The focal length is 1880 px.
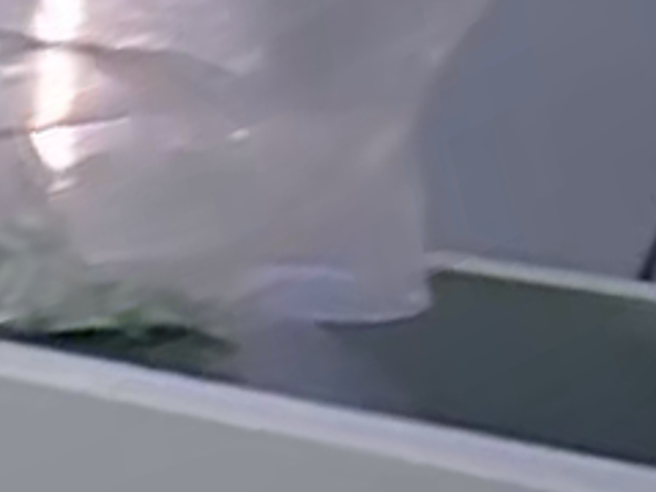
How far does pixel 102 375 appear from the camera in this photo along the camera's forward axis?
0.64m

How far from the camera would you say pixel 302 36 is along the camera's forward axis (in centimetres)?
73.8

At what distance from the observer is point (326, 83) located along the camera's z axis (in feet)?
2.37

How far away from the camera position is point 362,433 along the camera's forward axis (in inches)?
24.27

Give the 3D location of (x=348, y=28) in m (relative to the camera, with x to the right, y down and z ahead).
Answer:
(0.007, -0.082, 0.723)

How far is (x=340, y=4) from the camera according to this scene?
28.74 inches

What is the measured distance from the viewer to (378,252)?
681 millimetres

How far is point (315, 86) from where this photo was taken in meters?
0.73

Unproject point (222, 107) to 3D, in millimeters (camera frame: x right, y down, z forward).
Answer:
(-38, -50, 679)

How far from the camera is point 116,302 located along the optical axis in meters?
0.71

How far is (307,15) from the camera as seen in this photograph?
2.429 ft
